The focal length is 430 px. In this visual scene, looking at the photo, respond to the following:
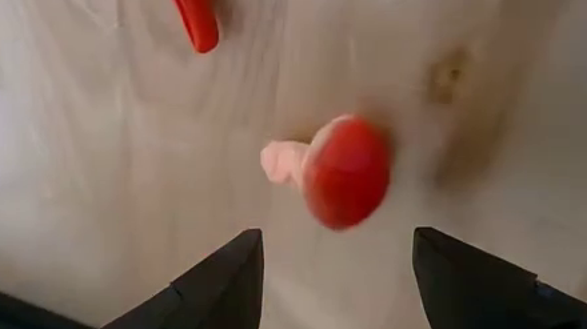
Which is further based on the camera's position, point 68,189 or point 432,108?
point 68,189

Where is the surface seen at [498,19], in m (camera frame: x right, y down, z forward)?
(0.042, -0.030, 0.090)

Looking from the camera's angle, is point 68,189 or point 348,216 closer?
point 348,216

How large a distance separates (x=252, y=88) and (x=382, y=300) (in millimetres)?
79

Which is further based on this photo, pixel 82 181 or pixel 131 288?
pixel 131 288

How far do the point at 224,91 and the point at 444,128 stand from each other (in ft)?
0.19

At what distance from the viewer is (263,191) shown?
0.429 ft

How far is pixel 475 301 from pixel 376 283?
0.208 ft

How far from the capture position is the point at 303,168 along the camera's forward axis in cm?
10.0

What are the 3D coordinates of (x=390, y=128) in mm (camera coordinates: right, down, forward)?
(24, -9, 109)

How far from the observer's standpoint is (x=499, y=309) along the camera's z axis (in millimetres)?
67

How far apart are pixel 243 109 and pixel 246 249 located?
4.4 centimetres

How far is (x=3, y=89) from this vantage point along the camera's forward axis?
0.466 ft

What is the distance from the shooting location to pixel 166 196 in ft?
0.47

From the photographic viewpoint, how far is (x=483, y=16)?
0.09 m

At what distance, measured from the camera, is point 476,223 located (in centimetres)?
11.5

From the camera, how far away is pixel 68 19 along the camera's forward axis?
121mm

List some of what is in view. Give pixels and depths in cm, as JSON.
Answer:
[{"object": "little red mushroom", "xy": [335, 172], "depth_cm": 9.6}]
